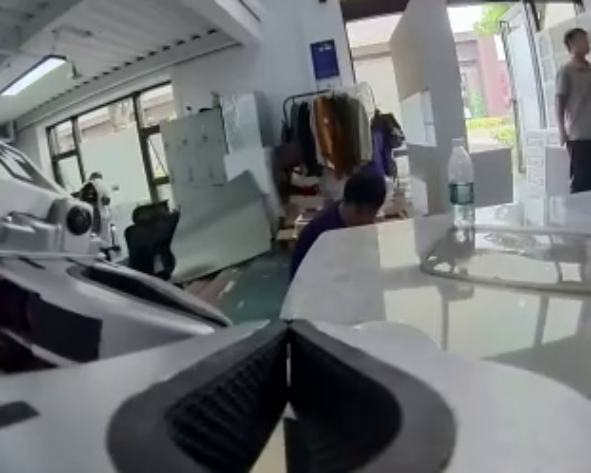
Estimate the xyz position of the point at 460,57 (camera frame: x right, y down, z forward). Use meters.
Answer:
(2.416, -2.447, 3.238)

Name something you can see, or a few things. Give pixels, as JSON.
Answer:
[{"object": "water bottle", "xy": [462, 185]}, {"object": "clear tray", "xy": [525, 255]}]

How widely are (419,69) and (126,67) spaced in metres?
4.085

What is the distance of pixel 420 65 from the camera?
1755mm

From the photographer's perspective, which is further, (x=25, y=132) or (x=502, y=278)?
(x=25, y=132)

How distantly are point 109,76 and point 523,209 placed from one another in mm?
5152

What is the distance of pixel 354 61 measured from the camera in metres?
3.190

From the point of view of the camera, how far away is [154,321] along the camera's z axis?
113 millimetres

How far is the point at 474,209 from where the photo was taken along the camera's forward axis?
2.261 feet

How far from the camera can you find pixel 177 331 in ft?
0.380

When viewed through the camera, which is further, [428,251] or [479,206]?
[479,206]

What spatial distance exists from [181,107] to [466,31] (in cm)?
427.2

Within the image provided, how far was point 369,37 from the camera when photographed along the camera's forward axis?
10.054 ft

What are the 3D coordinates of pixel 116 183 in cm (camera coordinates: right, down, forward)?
(-305.7, -81.1, 434.0)

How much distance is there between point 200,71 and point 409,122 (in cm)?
279.6

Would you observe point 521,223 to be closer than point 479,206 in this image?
Yes

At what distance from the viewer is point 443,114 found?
1756mm

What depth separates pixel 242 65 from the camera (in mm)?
3192
